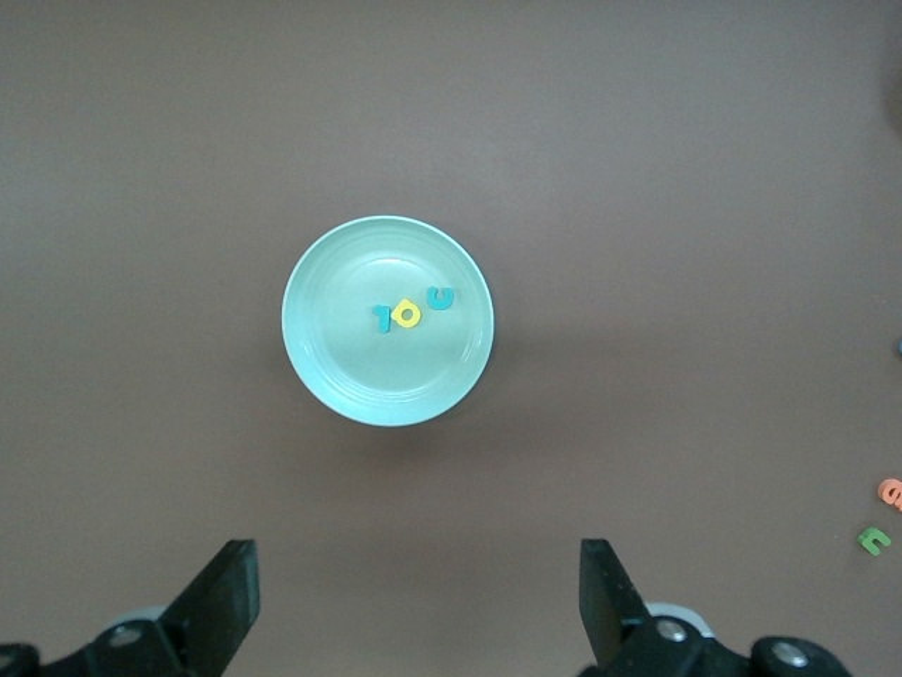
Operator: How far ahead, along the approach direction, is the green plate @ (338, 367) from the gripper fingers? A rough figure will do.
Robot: Approx. 0.37 meters.
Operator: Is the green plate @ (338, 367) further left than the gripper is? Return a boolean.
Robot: True
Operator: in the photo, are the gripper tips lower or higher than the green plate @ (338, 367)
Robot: Lower.
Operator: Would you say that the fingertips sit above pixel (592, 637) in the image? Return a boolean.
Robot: True.
